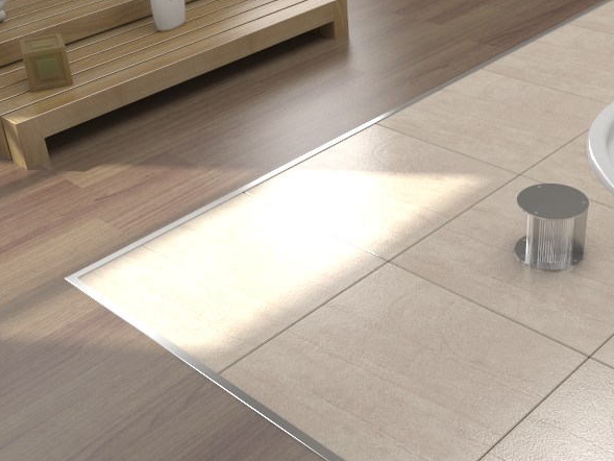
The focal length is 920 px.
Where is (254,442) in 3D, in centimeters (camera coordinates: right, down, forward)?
(-9, 36, 160)

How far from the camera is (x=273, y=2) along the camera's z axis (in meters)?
3.18

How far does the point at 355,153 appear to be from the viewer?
2484 millimetres

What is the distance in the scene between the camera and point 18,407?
68.1 inches

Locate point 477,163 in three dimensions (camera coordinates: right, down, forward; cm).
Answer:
(44, -18, 239)

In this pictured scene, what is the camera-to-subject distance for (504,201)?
2.22 metres

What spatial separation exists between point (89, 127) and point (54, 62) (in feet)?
0.73

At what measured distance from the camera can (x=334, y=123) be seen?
8.70 feet

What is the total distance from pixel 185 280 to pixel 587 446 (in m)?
0.92

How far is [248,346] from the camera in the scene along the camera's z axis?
1827mm

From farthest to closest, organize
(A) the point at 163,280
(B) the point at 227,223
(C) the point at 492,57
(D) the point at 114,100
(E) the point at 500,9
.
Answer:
(E) the point at 500,9, (C) the point at 492,57, (D) the point at 114,100, (B) the point at 227,223, (A) the point at 163,280

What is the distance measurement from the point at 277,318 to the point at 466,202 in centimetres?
61

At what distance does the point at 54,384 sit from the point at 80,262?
0.42 m

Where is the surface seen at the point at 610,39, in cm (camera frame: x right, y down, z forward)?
(101, -64, 305)

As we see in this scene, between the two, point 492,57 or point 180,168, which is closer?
point 180,168

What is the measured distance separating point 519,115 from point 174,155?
98cm

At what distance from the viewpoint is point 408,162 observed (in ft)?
7.95

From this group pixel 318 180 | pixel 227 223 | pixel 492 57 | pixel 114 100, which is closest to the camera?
pixel 227 223

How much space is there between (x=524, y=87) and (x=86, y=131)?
1.32 metres

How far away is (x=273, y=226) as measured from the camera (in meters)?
2.20

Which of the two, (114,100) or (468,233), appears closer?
(468,233)

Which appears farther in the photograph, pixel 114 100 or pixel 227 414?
pixel 114 100

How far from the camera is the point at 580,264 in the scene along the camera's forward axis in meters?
1.98
